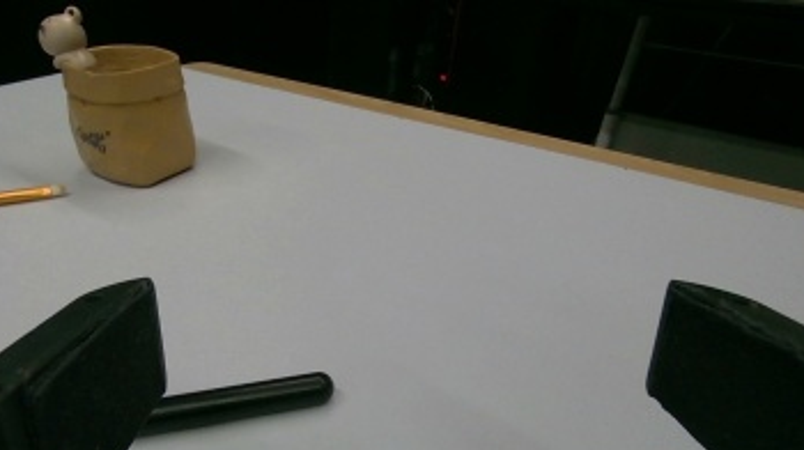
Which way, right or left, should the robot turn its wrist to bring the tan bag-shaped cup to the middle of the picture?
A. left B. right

A

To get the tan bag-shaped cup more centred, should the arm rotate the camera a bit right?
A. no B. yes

A

